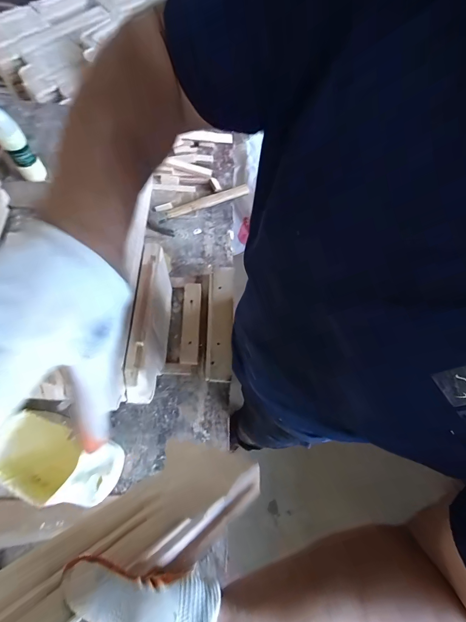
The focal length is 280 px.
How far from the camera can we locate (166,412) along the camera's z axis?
64.3cm

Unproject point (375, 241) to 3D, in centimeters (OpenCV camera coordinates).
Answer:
(12.0, -5.8, 24.6)

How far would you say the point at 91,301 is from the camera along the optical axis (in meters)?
0.148

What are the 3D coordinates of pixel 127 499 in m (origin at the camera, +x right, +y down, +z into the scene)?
(-0.105, 0.188, 0.263)

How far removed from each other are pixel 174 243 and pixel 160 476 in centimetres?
65.4

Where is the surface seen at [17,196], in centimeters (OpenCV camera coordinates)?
(-62.6, -32.7, 79.7)

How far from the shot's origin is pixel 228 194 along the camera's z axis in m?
0.871

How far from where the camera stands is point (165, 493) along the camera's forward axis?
274 mm

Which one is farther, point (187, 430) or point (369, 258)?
point (187, 430)

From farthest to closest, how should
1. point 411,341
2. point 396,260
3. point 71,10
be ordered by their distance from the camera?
1. point 71,10
2. point 396,260
3. point 411,341

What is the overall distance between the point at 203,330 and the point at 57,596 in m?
0.588

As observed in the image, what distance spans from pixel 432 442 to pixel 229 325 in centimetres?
53.3

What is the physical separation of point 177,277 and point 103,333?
62.5cm

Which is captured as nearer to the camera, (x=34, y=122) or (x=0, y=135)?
(x=0, y=135)

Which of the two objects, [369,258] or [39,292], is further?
[369,258]

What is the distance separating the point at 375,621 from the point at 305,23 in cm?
43.9

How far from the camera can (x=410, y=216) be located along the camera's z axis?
0.236 m

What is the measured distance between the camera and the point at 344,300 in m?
0.247

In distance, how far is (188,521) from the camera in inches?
9.32

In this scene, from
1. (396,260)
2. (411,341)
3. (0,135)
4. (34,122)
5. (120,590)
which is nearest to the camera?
(120,590)

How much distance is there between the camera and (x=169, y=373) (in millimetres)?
684

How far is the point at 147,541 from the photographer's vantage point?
21.4 cm
